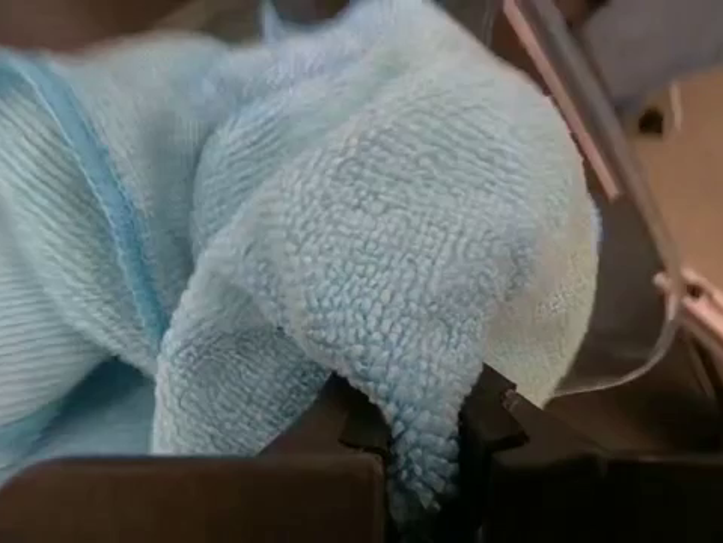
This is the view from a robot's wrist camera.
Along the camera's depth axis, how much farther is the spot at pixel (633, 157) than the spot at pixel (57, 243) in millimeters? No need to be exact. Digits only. 157
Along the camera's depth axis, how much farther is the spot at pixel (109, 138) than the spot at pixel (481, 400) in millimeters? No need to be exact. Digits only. 38
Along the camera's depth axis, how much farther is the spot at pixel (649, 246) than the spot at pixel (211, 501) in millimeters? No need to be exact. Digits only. 234
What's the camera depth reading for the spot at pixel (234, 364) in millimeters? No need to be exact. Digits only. 95
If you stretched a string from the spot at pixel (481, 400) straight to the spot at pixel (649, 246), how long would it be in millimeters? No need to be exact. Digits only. 243
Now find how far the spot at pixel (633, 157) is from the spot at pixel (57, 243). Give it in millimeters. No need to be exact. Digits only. 275
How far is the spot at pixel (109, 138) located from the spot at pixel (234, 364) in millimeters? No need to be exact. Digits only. 61
